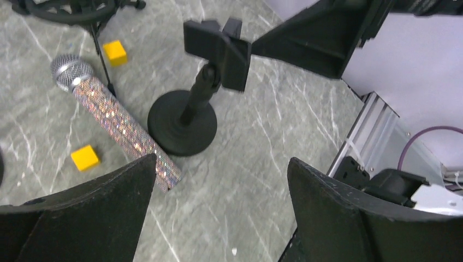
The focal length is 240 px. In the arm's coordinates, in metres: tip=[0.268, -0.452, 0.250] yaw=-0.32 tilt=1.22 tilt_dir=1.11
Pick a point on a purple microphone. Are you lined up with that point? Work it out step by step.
Purple microphone: at (74, 78)
Spot straight below the gripper: (175, 185)
Error right in the picture: about -0.143 m
Error up in the picture: about 0.130 m
Picture right, in the arm's axes = (cos(yaw), sin(yaw)) = (cos(-0.32), sin(-0.32)) = (0.949, -0.315)
Picture up, in the arm's axes = (-sin(yaw), cos(yaw)) = (0.315, 0.949)
Move = error right * picture right + error up * picture up = -0.143 * (0.949, -0.315) + 0.130 * (0.315, 0.949) = (-0.095, 0.168) m
New position = tip + move = (0.268, -0.452) + (-0.095, 0.168) = (0.173, -0.284) m
Length of the move = sqrt((-0.095)^2 + 0.168^2) = 0.193 m
Lined up (within 0.02 m)? 0.193 >= 0.02, so no
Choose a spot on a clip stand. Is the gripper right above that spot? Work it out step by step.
Clip stand: at (182, 118)
Spot straight below the gripper: (175, 185)
Error right in the picture: about 0.002 m
Error up in the picture: about 0.098 m
Picture right, in the arm's axes = (cos(yaw), sin(yaw)) = (cos(-0.32), sin(-0.32)) = (0.949, -0.315)
Picture up, in the arm's axes = (-sin(yaw), cos(yaw)) = (0.315, 0.949)
Move = error right * picture right + error up * picture up = 0.002 * (0.949, -0.315) + 0.098 * (0.315, 0.949) = (0.033, 0.092) m
New position = tip + move = (0.268, -0.452) + (0.033, 0.092) = (0.301, -0.360) m
Length of the move = sqrt(0.033^2 + 0.092^2) = 0.098 m
Lined up (within 0.02 m)? 0.098 >= 0.02, so no
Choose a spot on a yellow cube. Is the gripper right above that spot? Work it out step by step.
Yellow cube: at (116, 54)
Spot straight below the gripper: (175, 185)
Error right in the picture: about -0.102 m
Error up in the picture: about 0.185 m
Picture right, in the arm's axes = (cos(yaw), sin(yaw)) = (cos(-0.32), sin(-0.32)) = (0.949, -0.315)
Picture up, in the arm's axes = (-sin(yaw), cos(yaw)) = (0.315, 0.949)
Move = error right * picture right + error up * picture up = -0.102 * (0.949, -0.315) + 0.185 * (0.315, 0.949) = (-0.039, 0.208) m
New position = tip + move = (0.268, -0.452) + (-0.039, 0.208) = (0.229, -0.244) m
Length of the move = sqrt((-0.039)^2 + 0.208^2) = 0.212 m
Lined up (within 0.02 m)? 0.212 >= 0.02, so no
